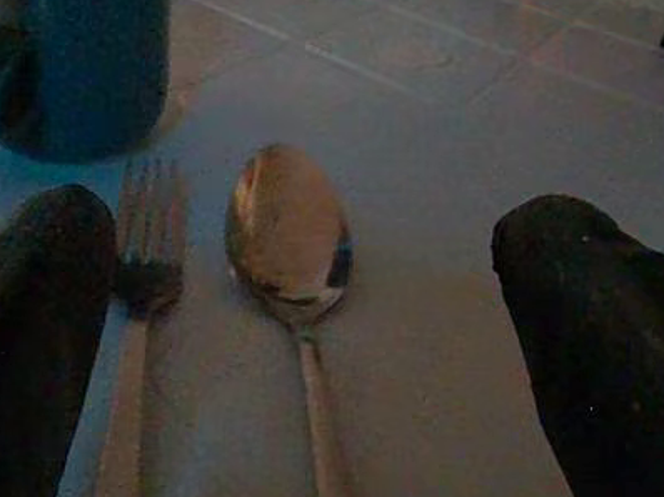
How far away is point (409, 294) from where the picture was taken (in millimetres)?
192

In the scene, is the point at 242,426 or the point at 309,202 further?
the point at 309,202

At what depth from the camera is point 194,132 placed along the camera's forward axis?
0.822 ft

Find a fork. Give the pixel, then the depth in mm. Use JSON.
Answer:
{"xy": [127, 344], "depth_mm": 158}

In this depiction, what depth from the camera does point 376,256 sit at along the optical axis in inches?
8.01

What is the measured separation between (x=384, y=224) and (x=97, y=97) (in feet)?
0.33

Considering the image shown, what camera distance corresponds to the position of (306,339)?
0.17 m

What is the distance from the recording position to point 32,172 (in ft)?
0.69

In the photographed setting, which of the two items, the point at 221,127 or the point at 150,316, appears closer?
the point at 150,316

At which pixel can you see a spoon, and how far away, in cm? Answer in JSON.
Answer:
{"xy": [291, 240], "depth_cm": 18.7}

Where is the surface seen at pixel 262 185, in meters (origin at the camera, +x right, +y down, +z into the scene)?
(-0.021, -0.019, 0.203)

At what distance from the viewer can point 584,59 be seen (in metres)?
0.38

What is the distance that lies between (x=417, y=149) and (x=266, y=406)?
0.14m

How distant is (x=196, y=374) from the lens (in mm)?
158

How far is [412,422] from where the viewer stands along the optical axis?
0.514ft

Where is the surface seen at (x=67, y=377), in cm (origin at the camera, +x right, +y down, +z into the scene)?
(-3.2, 1.6, 7.8)

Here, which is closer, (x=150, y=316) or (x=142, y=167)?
(x=150, y=316)

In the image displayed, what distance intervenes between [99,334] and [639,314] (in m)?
0.07

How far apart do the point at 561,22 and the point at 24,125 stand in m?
0.35
